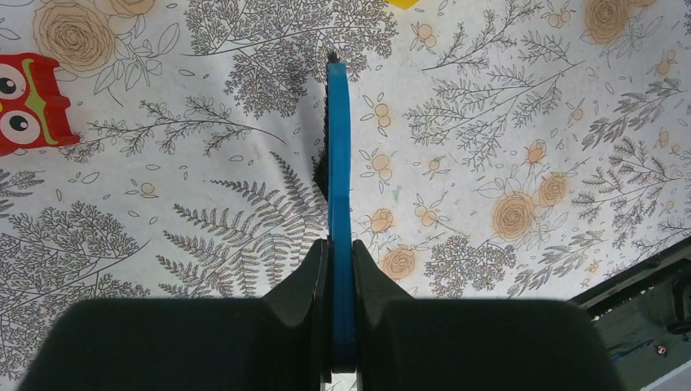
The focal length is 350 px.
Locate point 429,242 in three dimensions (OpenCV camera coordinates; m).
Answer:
(0.065, 0.034, 0.280)

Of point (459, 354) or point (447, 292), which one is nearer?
point (459, 354)

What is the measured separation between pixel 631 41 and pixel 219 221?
351 mm

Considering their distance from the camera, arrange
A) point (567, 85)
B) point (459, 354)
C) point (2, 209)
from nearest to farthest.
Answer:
point (459, 354), point (2, 209), point (567, 85)

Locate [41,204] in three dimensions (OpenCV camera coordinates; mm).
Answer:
(-186, 3, 211)

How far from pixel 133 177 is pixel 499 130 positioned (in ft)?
0.86

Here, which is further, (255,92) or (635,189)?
(635,189)

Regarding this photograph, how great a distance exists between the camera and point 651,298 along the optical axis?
35.4 centimetres

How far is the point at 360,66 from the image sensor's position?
236 mm

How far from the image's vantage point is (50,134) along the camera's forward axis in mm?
188

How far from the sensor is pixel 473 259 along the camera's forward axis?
0.29m

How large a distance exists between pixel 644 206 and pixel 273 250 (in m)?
0.34

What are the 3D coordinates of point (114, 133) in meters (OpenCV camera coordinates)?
(-0.142, -0.040, 0.211)

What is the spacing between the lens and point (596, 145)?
0.30m

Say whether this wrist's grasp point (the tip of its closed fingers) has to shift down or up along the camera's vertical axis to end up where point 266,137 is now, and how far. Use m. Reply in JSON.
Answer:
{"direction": "up", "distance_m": 0.060}

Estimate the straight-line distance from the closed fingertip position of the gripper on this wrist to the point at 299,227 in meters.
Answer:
0.11

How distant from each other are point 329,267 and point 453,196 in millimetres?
190

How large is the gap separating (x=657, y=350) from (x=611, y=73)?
0.977ft

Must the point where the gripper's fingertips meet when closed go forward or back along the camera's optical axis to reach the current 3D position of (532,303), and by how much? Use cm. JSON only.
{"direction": "back", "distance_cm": 11.5}

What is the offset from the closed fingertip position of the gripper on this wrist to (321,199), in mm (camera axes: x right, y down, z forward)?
(-16, -18, 102)

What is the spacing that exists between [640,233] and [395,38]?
0.30m

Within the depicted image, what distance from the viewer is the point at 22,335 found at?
22.5 cm

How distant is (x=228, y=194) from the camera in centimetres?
23.5

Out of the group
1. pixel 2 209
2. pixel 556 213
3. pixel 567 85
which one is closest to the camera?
pixel 2 209

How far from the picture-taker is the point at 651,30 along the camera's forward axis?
0.28m

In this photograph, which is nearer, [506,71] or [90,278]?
[90,278]

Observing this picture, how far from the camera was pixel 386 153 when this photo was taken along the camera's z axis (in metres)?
0.26
